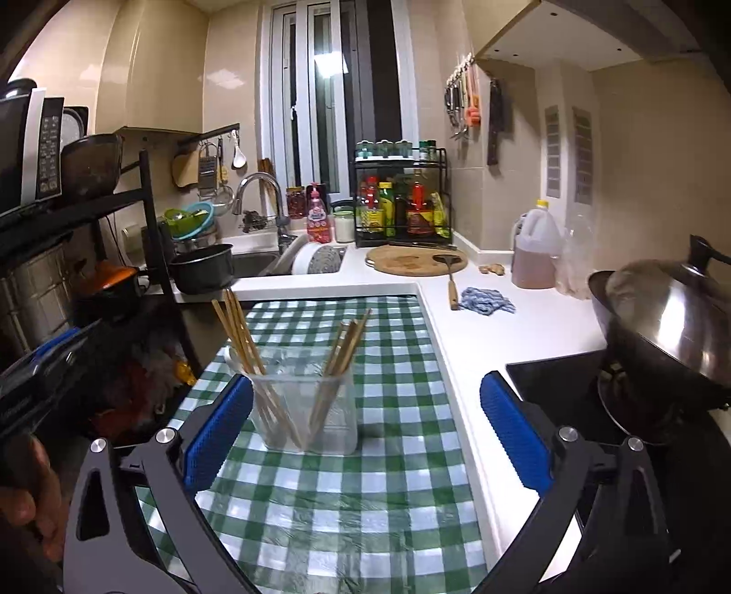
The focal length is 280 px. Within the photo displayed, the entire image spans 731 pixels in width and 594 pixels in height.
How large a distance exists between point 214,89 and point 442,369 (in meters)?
1.61

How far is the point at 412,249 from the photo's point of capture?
104.0 cm

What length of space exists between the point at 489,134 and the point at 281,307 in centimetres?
81.9

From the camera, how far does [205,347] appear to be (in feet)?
3.01

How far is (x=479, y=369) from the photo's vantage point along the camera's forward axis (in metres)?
0.42

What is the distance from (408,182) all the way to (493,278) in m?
0.61

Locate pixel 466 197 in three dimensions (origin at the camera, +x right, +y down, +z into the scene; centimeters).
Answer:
(36.9, -37.0, 92.7)

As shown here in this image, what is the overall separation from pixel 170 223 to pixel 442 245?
1196mm

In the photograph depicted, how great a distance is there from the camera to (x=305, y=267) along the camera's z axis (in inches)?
36.28

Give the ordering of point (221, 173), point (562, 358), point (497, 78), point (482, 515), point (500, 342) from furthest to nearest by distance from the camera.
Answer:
point (221, 173)
point (497, 78)
point (500, 342)
point (562, 358)
point (482, 515)

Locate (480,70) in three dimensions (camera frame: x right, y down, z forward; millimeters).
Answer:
(356, -707, 596)

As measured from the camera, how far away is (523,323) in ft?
1.78

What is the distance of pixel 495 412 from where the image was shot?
0.10 meters

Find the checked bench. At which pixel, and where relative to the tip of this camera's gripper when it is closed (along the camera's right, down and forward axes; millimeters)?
[393, 357], offset (57, 82, 433)

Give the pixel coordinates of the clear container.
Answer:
(306, 407)

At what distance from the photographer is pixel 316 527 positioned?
24.9cm

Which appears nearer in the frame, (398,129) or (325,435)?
(325,435)

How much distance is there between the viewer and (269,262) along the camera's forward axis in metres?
1.13

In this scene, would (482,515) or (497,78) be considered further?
(497,78)
